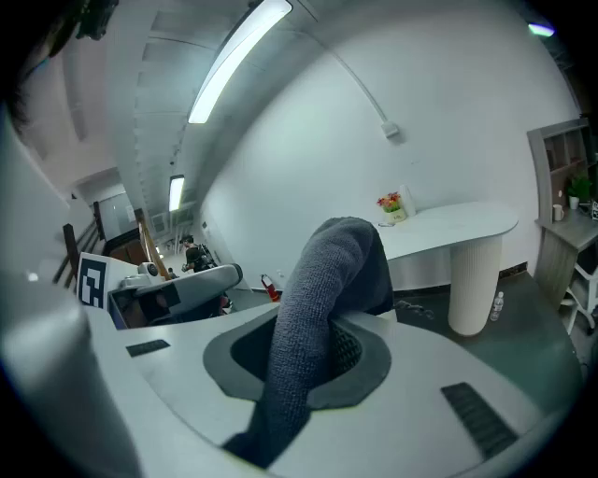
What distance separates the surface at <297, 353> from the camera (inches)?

About 2.6 in.

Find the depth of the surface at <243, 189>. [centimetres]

173.2 cm from the camera.

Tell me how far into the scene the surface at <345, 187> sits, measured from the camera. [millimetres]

Roughly 1043 mm.

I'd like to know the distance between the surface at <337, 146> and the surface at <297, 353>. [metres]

1.180 m

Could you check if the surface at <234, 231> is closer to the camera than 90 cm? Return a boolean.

False

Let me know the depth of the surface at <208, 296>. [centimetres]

Around 11.6 cm.

